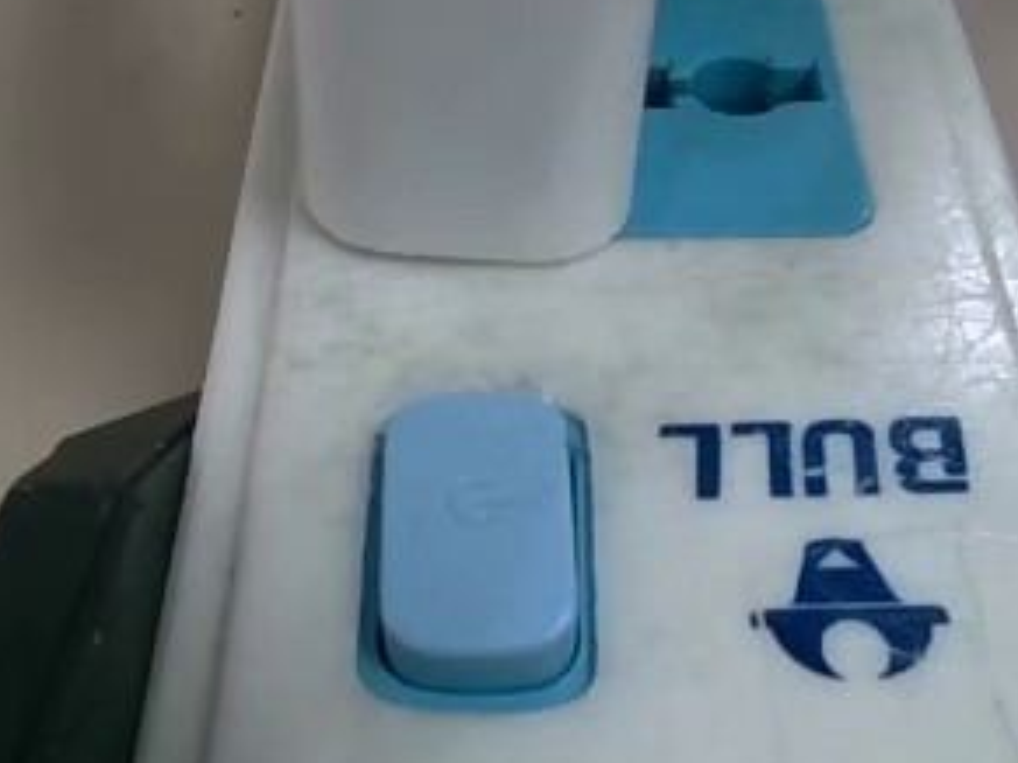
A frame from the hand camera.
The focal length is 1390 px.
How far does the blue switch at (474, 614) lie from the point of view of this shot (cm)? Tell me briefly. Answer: The blue switch at (474, 614) sits 7.7 cm from the camera.
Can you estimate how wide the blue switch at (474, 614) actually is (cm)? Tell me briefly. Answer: The blue switch at (474, 614) has a width of 1.2 cm.
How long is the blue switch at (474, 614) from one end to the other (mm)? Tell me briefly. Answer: The span of the blue switch at (474, 614) along its longest direction is 19 mm.
